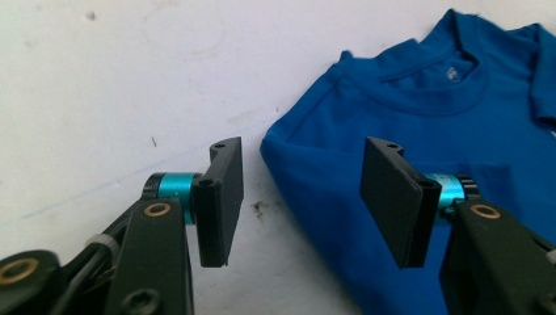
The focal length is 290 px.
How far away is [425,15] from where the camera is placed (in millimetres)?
246

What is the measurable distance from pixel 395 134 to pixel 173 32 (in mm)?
148

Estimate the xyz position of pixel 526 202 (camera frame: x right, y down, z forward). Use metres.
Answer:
(0.135, 0.025, 0.153)

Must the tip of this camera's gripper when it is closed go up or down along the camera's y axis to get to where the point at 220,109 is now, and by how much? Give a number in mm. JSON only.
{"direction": "up", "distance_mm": 27}

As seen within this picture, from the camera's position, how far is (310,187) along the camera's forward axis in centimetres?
12.2

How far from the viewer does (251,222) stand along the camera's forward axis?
12.3 cm

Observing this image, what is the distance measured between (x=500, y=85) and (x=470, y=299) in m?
0.201

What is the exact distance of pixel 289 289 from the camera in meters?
0.111

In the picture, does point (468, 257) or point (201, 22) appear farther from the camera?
point (201, 22)

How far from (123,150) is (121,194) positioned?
2.2cm

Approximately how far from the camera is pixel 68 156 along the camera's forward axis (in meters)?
0.123

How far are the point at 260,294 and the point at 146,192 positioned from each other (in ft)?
0.197

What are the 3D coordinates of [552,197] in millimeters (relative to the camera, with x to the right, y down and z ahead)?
(154, 22, 159)

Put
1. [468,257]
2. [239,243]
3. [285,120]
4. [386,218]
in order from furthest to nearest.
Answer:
[285,120]
[239,243]
[386,218]
[468,257]

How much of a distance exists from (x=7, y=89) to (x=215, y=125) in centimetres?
9.9

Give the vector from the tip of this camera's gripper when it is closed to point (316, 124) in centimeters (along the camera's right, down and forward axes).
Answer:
(1.1, -2.0, 4.4)

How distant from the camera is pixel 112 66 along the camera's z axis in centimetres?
15.4

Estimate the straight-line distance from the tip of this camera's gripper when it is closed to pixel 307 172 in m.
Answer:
0.013

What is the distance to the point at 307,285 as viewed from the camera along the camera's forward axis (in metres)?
0.113

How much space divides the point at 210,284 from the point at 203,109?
8.6cm

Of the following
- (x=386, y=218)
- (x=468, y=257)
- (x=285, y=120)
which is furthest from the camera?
(x=285, y=120)

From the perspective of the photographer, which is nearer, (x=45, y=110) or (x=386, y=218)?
(x=386, y=218)

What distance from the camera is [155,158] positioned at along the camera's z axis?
0.130m

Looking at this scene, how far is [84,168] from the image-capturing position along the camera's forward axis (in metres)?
0.122

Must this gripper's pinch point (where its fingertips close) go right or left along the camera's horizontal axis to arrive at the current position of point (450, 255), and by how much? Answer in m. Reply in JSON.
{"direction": "right", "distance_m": 0.034}

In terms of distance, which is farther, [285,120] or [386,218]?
[285,120]

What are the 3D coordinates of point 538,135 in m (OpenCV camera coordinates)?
(0.170, -0.014, 0.185)
